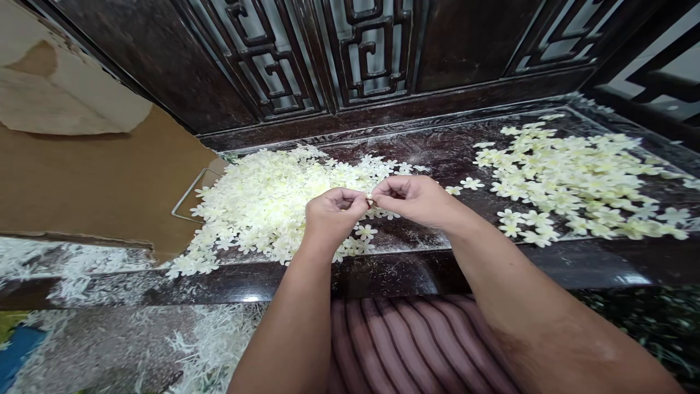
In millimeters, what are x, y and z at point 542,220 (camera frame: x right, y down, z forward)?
(291, 44, 252)

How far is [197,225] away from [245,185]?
0.15m

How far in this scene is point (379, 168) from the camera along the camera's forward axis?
36.4 centimetres

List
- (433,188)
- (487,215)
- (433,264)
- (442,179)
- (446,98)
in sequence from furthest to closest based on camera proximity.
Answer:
(446,98), (442,179), (487,215), (433,264), (433,188)

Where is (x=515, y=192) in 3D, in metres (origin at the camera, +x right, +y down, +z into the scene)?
(0.279, -0.011, 0.280)

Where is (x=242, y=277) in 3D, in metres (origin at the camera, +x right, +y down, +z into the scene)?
(-0.172, 0.177, 0.289)

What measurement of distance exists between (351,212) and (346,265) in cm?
14.1

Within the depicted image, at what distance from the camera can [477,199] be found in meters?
0.30

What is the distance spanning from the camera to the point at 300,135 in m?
0.49

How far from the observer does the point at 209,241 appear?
1.094 ft

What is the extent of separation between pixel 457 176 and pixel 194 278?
1.790ft

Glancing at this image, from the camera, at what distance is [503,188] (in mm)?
289

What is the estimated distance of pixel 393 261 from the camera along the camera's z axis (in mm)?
260

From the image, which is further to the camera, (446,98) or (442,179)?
(446,98)

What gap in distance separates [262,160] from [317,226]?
295 millimetres

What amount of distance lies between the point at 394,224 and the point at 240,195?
0.31 meters

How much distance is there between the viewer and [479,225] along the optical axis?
160 millimetres

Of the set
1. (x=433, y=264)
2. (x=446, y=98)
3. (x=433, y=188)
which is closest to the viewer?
(x=433, y=188)

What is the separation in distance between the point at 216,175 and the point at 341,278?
39.0 cm

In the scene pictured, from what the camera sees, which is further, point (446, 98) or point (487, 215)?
point (446, 98)

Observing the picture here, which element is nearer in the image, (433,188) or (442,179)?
(433,188)

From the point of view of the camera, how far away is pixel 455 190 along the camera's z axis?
0.30 m

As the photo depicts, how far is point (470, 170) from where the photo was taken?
1.104 feet
